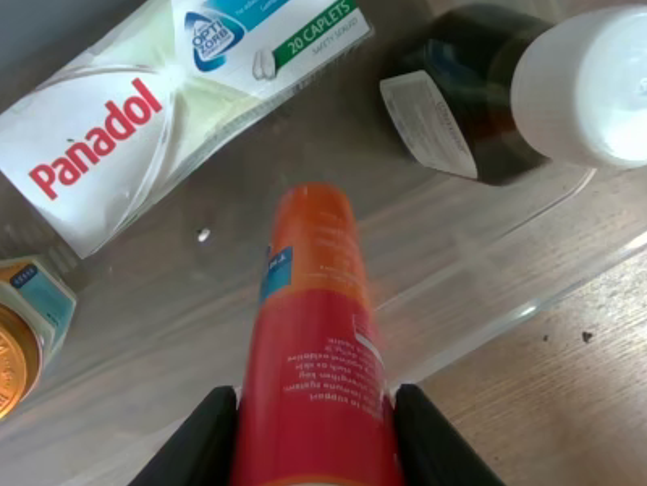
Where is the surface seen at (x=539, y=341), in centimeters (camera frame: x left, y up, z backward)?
(-9.7, -4.4, -23.7)

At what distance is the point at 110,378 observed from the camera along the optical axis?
0.709 feet

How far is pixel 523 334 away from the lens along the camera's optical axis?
0.235 m

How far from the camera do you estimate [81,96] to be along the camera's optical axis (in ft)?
0.509

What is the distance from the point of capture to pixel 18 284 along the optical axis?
0.563 feet

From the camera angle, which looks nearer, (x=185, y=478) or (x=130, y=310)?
(x=185, y=478)

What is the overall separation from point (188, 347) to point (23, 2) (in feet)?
0.464

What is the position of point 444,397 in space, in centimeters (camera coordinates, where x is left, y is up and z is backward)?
(-5.4, -6.9, -23.8)

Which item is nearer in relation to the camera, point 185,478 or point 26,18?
point 185,478

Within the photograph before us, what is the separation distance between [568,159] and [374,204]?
0.111 m

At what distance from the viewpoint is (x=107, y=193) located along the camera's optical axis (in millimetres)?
164

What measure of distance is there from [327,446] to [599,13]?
0.291 feet

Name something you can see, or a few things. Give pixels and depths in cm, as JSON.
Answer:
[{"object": "orange tube", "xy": [319, 316], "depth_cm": 9.5}]

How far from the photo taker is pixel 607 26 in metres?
0.091

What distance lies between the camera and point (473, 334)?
0.232 m

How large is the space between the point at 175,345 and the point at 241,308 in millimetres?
31

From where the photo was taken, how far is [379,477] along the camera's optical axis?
0.072m

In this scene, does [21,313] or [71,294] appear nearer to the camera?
[21,313]
